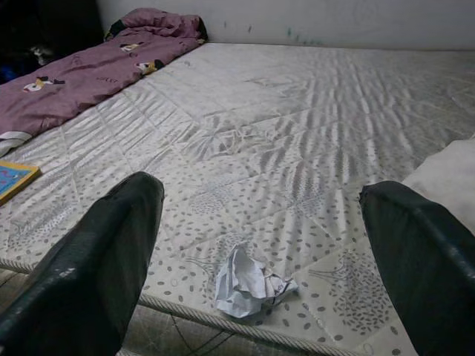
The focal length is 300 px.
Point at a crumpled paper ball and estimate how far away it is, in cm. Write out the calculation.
Pixel: (249, 283)
Edge pixels: (219, 269), (271, 306)
Size in pixels = sqrt((271 - 219)^2 + (306 - 269)^2) = 64 px
Real size ≈ 7.0 cm
Distance = focal length * real size / size in pixels = 300 * 7.0 / 64 = 32.8 cm
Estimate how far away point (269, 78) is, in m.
0.969
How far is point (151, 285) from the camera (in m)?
0.358
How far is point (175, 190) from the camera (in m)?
0.507
